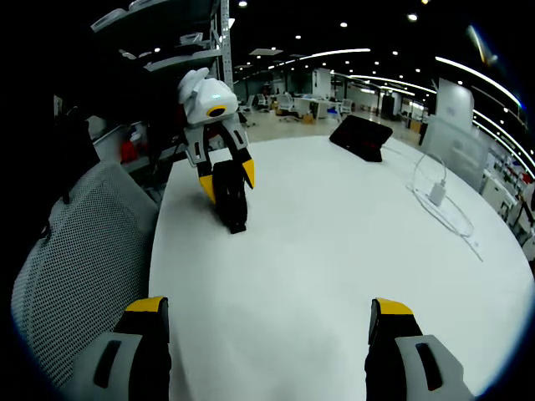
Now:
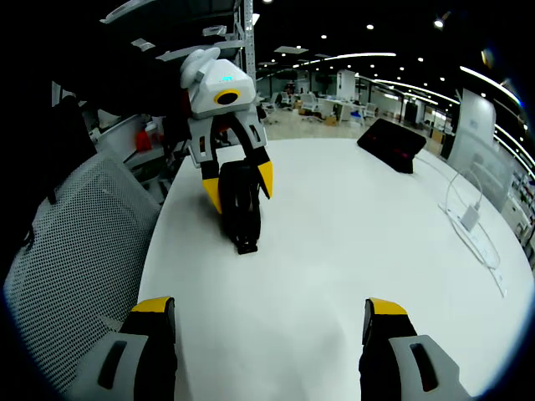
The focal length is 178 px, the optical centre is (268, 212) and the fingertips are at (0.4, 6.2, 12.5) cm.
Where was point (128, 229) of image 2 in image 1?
[130, 227]
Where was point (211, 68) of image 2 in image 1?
[202, 87]
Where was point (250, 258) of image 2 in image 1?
[240, 237]
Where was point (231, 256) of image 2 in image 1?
[225, 237]
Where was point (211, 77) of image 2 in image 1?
[204, 95]
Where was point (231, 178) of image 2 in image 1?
[222, 174]
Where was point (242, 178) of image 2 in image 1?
[230, 173]
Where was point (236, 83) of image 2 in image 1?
[224, 100]
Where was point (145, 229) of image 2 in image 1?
[145, 227]
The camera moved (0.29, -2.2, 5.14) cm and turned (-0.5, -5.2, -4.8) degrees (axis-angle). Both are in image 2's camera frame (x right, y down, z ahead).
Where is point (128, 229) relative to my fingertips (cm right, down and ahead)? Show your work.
Same point in image 1: (130, 227)
Lens distortion: too large to triangulate
Depth ≈ 22.3 cm
Right of the camera ≈ -23.0 cm
Down from the camera ≈ 2.7 cm
From the fingertips = (right, down, depth) - fingertips = (-23.0, 2.7, 22.3) - (0.4, 6.2, 12.5) = (-23.4, -3.5, 9.8) cm
Would the fingertips close on that exact spot? no
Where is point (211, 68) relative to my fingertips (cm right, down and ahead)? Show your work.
Same point in image 1: (202, 87)
Lens distortion: large, but it has little effect on this depth
Without the rotation = (202, 87) rotated by (0.5, 5.2, 4.8) degrees = (230, 84)
Disparity in x = 230 - 211 = 19 px
Pixels from centre = 230 - 268 = -38 px
Depth = (focal length × move right - pixels from centre × move ahead) / disparity = (178 × 0.29 - (-38) × 5.14) / 19 = (51.62 - (-195.32)) / 19 = 246.94 / 19 = 13.0 cm
Right of the camera ≈ -6.0 cm
Down from the camera ≈ -15.0 cm
From the fingertips = (right, down, depth) - fingertips = (-6.0, -15.0, 13.0) - (0.4, 6.2, 12.5) = (-6.4, -21.2, 0.5) cm
Would the fingertips close on that exact spot? no
